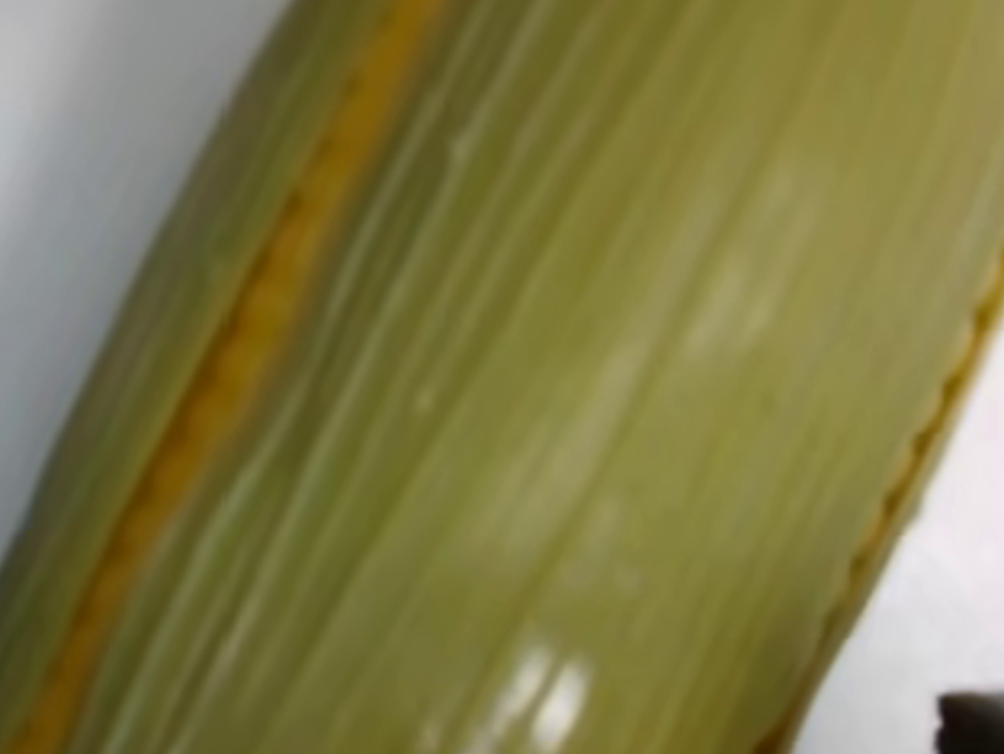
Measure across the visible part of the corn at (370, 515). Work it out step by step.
True size ≈ 4.5 cm
Opposite edges: (94, 369), (791, 738)
Size in pixels = √((791 - 94)² + (738 - 369)²) = 789 px
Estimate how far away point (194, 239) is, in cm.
11.6
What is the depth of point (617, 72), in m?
0.103
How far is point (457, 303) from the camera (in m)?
0.100
